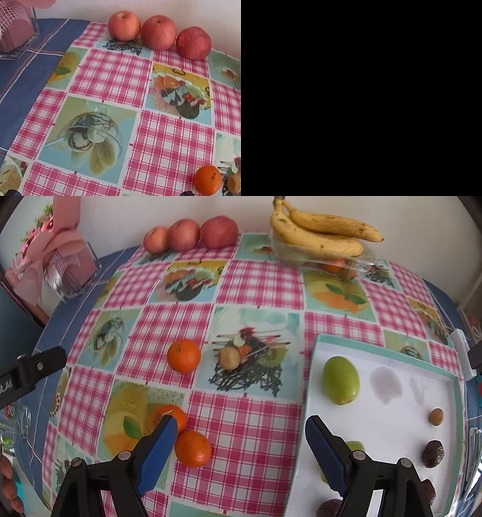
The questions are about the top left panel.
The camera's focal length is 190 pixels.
how far point (31,158) from point (231,3)
Give it in centimetres.

49.8

In this picture, how far from the camera is point (57,145)? Give it in centimetres.

23.8

In this picture, how far from the camera is point (31,158)? Give it in centimetres.

22.2

Please tell me whether point (231,3) or point (119,148) is farther from the camera.

point (231,3)

Quick one: depth of point (129,188)? Give it in centimetres.

20.7

Please determine whether point (6,123) is closer to the camera than point (148,77).

Yes.

